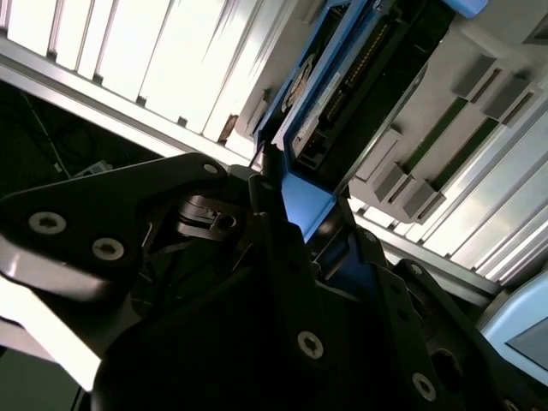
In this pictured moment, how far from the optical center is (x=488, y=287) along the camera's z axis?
402mm

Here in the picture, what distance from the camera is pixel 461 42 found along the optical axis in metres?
0.268

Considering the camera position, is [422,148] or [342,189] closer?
[342,189]

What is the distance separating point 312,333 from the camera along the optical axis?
0.219ft

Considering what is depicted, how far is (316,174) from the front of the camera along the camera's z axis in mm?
135

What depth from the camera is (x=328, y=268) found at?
0.407 feet

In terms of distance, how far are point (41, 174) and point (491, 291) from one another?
1.427 meters

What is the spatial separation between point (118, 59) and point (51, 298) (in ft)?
0.914

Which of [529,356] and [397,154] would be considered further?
[529,356]

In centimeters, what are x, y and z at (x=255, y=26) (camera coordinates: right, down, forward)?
(-1.4, -14.3, 27.3)

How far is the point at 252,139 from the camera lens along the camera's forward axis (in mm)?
313

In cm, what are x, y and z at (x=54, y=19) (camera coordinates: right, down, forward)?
(-17.7, -15.0, 27.2)

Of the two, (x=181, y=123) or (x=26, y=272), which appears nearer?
(x=26, y=272)

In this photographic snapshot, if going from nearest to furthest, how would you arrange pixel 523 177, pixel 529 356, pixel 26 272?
pixel 26 272 < pixel 523 177 < pixel 529 356

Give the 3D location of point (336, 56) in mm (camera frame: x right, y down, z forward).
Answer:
(25, -58, 133)

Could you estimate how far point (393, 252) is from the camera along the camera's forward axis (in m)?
0.380

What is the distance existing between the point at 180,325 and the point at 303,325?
0.024 m

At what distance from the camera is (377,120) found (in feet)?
0.414

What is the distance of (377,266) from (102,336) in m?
0.074

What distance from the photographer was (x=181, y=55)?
28.4 centimetres

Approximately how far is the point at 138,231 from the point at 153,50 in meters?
0.257

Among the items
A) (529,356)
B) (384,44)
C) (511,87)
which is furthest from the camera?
(529,356)

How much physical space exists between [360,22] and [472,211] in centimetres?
29.6
